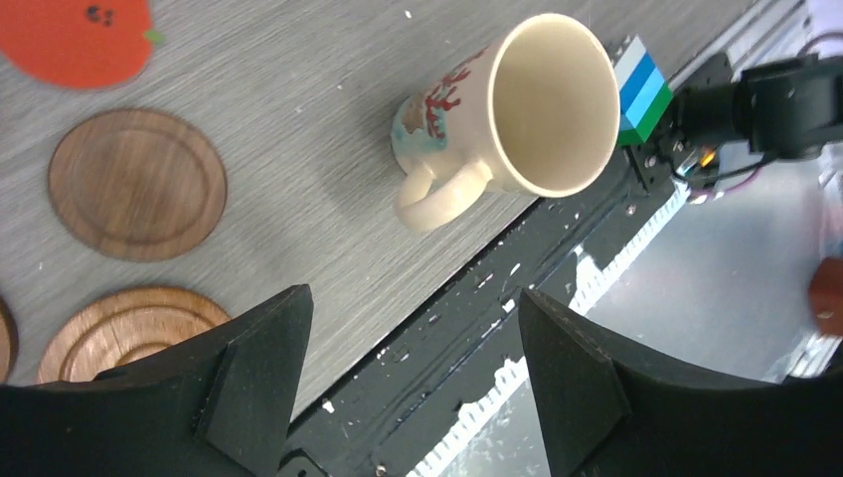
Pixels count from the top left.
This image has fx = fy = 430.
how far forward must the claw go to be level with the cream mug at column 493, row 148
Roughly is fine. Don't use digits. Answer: Eight centimetres.
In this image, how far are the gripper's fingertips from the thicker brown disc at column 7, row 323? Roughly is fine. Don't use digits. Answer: Twenty-three centimetres.
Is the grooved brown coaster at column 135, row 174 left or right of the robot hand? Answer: Left.
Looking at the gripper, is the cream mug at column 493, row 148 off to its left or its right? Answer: Right.
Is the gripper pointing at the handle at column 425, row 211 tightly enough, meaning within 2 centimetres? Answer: No.
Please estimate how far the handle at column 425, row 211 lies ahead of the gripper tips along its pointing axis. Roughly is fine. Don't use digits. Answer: Seven centimetres.
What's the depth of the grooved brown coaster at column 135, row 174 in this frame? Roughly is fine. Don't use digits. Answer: Twenty-five centimetres.
